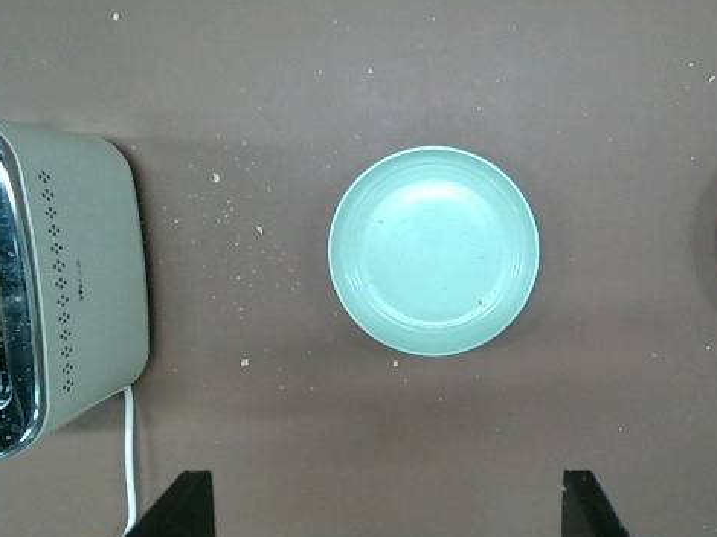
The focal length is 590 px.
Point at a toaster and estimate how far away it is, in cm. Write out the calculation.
Location: (48, 199)
Endpoints: (41, 125), (41, 434)
Size in the image = 434 - 125 = 309 px
Real size ≈ 23.6 cm
Depth = focal length × real size / size in the image = 590 × 23.6 / 309 = 45.1 cm
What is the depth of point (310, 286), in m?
0.585
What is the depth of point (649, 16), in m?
0.554
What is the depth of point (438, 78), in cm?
56.2
